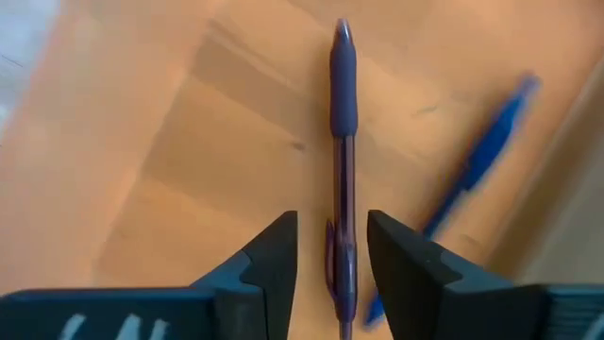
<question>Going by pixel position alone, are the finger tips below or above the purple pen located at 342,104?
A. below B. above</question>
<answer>A. below</answer>
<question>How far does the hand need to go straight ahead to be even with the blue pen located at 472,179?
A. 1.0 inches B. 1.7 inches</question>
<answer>B. 1.7 inches</answer>
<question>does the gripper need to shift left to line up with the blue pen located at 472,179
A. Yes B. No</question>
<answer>B. No</answer>
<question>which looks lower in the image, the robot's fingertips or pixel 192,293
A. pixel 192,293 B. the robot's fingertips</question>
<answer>A. pixel 192,293</answer>
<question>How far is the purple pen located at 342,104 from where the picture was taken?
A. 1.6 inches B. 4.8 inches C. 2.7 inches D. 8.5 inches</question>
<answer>B. 4.8 inches</answer>
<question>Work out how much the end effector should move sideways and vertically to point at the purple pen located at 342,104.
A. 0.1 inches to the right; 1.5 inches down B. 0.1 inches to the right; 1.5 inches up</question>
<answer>B. 0.1 inches to the right; 1.5 inches up</answer>
